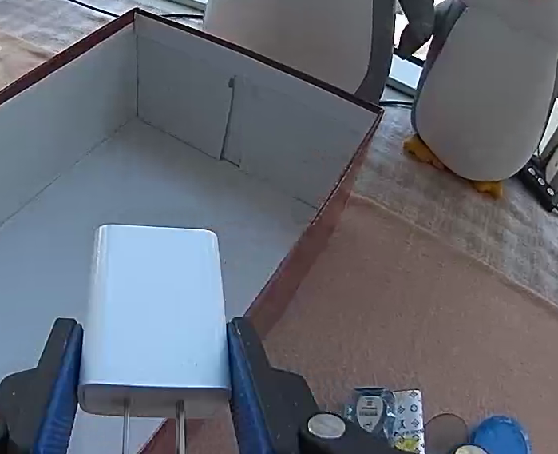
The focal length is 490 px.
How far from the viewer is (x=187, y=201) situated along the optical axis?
0.35 metres

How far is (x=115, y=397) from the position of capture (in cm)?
9.8

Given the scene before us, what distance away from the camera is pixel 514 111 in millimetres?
368

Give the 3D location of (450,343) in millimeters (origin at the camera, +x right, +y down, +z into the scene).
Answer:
(121, 79, 321)

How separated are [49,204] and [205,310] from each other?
251 mm

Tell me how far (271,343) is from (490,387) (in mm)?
158

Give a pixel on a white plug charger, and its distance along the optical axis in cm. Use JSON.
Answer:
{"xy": [156, 314], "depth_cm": 10.8}

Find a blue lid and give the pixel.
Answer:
(501, 450)

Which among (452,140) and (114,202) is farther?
(452,140)

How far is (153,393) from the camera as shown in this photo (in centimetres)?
9.9

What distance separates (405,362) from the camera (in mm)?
304

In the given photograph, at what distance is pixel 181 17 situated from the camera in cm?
51.7

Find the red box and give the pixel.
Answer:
(318,226)

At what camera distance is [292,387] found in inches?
3.67

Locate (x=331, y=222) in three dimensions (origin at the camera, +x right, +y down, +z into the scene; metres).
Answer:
(0.032, -0.002, 0.298)

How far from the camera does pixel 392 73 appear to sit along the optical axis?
1.628 feet

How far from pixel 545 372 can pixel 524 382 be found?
0.03 m

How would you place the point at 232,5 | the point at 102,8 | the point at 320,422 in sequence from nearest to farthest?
the point at 320,422
the point at 232,5
the point at 102,8

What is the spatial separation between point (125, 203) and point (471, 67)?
0.958ft

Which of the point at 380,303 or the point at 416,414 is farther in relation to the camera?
the point at 380,303
